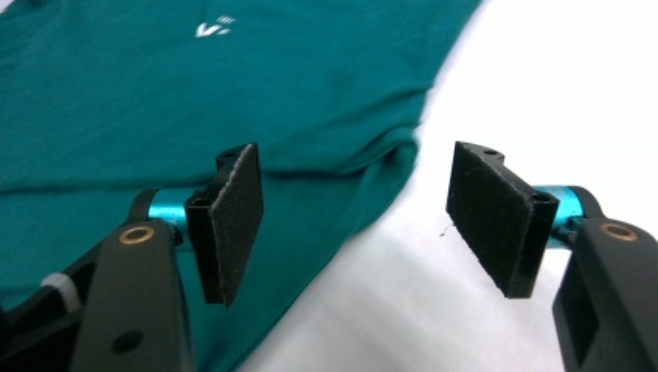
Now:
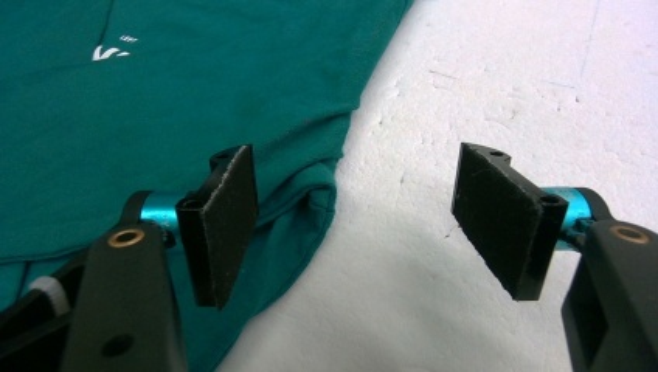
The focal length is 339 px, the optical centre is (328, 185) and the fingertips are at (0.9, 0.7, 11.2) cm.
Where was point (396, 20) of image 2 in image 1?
[465, 17]
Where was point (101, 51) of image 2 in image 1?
[205, 28]
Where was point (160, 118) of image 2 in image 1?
[262, 85]
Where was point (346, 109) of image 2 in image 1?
[425, 86]
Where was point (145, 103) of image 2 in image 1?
[247, 72]
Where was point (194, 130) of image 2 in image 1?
[292, 97]
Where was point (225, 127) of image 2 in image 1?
[321, 95]
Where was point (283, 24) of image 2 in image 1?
[364, 14]
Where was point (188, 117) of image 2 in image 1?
[286, 85]
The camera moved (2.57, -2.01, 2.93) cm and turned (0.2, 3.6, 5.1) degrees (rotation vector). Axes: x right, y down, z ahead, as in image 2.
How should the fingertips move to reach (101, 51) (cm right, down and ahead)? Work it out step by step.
In image 1: (205, 28)
Lens distortion: small
With the camera's turn undone = (205, 28) rotated by (-0.2, -3.6, -5.1) degrees = (167, 38)
Disparity in x = 167 - 101 = 66 px
Pixels from centre = 167 - 328 = -161 px
Depth = (focal length * move right - pixels from centre * move ahead) / disparity = (339 * 2.57 - (-161) * 2.93) / 66 = (871.23 - (-471.73)) / 66 = 1342.96 / 66 = 20.3 cm
Right of the camera: about -13.8 cm
Down from the camera: about -8.1 cm
Offset = (right, down, depth) - fingertips = (-13.8, -8.1, 20.3) - (0.9, 0.7, 11.2) = (-14.7, -8.8, 9.1) cm
Between the fingers? no
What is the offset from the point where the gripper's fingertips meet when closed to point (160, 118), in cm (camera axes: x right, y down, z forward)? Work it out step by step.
In image 1: (262, 85)
Lens distortion: small
With the camera's turn undone = (262, 85) rotated by (-0.2, -3.6, -5.1) degrees = (231, 92)
Disparity in x = 231 - 160 = 71 px
Pixels from centre = 231 - 328 = -97 px
Depth = (focal length * move right - pixels from centre * move ahead) / disparity = (339 * 2.57 - (-97) * 2.93) / 71 = (871.23 - (-284.21)) / 71 = 1155.44 / 71 = 16.3 cm
Right of the camera = (x - centre x) * depth / focal length = (160 - 328) * 16.3 / 339 = -8.1 cm
Down from the camera = (y - centre y) * depth / focal length = (118 - 185) * 16.3 / 339 = -3.2 cm
Offset = (right, down, depth) - fingertips = (-8.1, -3.2, 16.3) - (0.9, 0.7, 11.2) = (-9.0, -3.9, 5.1) cm
Between the fingers? no
